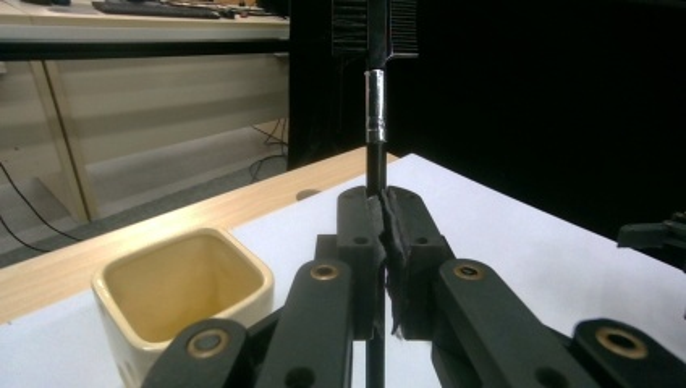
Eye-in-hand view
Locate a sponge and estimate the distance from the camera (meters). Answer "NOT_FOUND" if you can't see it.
NOT_FOUND
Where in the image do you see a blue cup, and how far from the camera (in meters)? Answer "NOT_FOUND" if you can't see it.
NOT_FOUND
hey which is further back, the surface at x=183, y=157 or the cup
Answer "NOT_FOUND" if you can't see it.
The surface at x=183, y=157.
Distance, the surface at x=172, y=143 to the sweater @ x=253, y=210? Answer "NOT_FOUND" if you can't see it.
NOT_FOUND
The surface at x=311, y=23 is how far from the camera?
1.28 meters.
